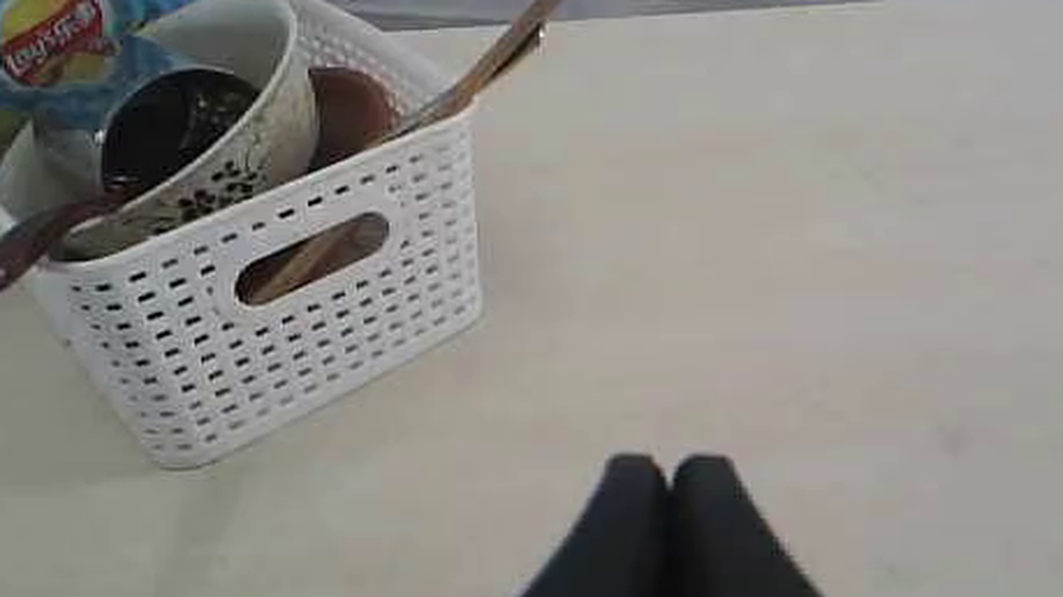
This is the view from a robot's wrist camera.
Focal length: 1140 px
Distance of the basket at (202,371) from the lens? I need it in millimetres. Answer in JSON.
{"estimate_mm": 364}
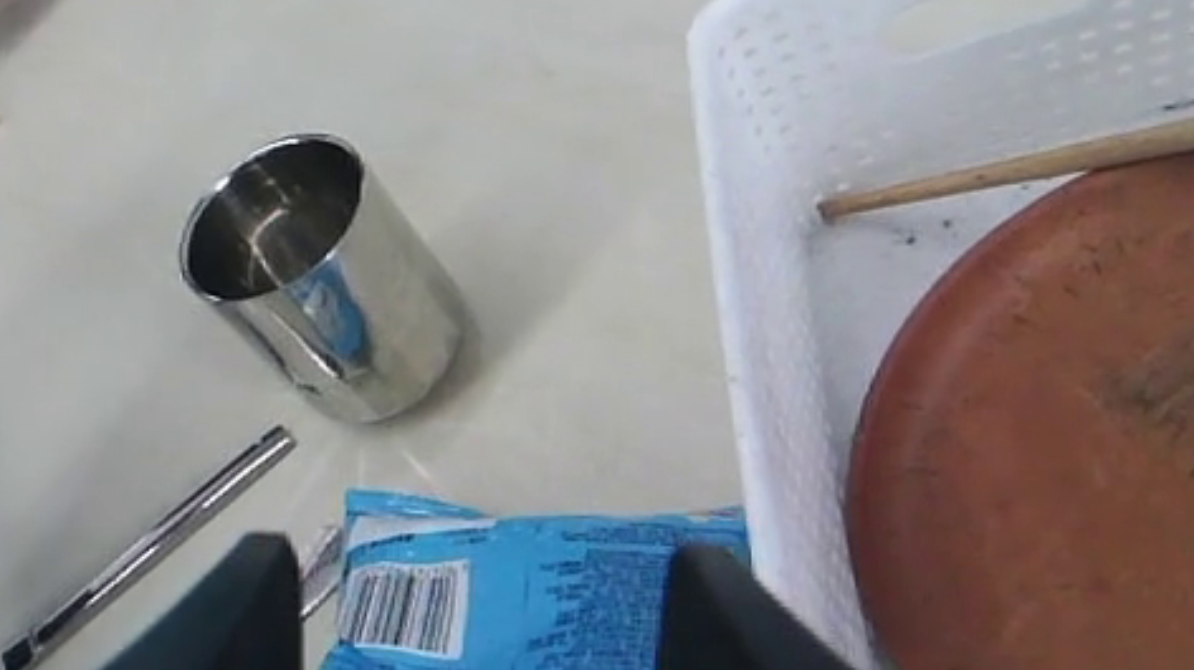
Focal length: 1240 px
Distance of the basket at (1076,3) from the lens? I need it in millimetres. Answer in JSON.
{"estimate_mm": 333}
